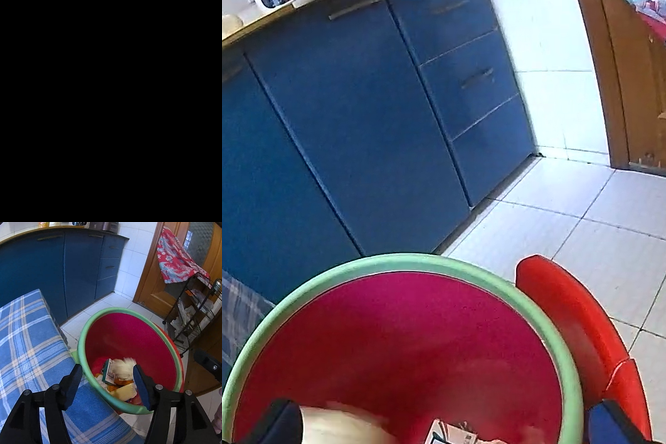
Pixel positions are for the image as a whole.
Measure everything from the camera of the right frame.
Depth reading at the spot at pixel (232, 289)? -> approx. 17.4 inches
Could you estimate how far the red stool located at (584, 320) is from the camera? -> approx. 9.9 inches
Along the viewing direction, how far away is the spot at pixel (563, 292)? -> approx. 11.1 inches
